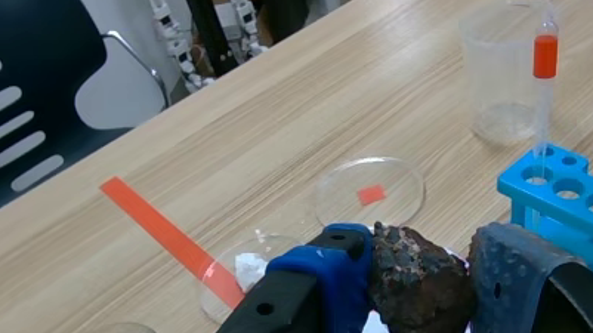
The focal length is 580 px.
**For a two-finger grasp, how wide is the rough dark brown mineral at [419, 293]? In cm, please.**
Around 2.8 centimetres, I'd say.

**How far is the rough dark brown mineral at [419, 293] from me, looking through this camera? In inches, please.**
The rough dark brown mineral at [419, 293] sits about 5.5 inches away.

